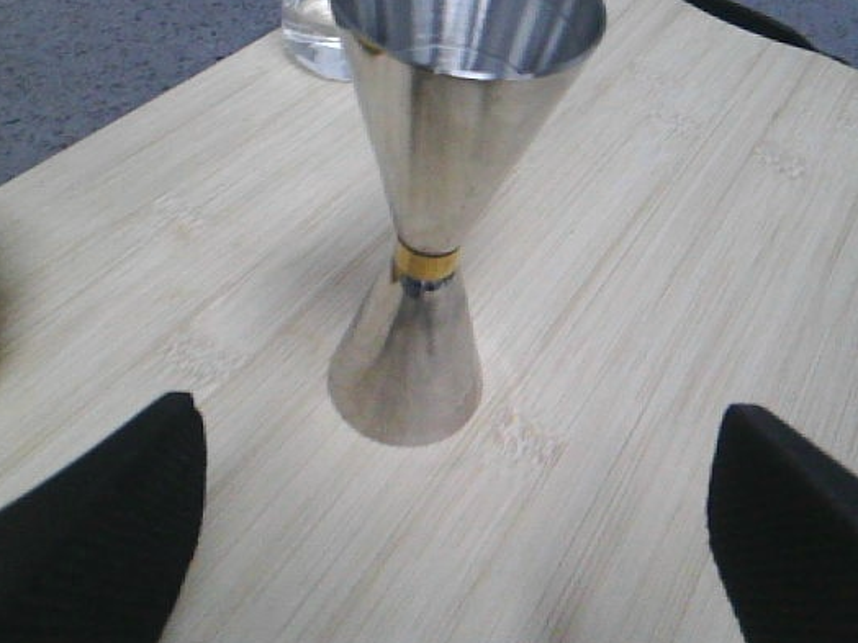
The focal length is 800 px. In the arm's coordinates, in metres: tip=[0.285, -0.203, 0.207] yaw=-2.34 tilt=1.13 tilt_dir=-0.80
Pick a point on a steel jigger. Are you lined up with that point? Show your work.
Steel jigger: pixel (470, 28)
Spot straight below the gripper: (421, 635)
Offset right in the picture ≈ -0.002 m
Offset up in the picture ≈ 0.079 m
Picture right, in the arm's axes = (cos(yaw), sin(yaw)) = (cos(-2.34), sin(-2.34)) = (-0.696, -0.718)
Picture up, in the arm's axes = (-sin(yaw), cos(yaw)) = (0.718, -0.696)
Move = offset right × picture right + offset up × picture up = -0.002 × (-0.696, -0.718) + 0.079 × (0.718, -0.696) = (0.058, -0.054) m
Goal = tip + move = (0.285, -0.203) + (0.058, -0.054) = (0.343, -0.257) m
Distance to move = √(0.058² + (-0.054)²) = 0.079 m
Lined up (within 0.02 m)? 0.079 ≥ 0.02, so no
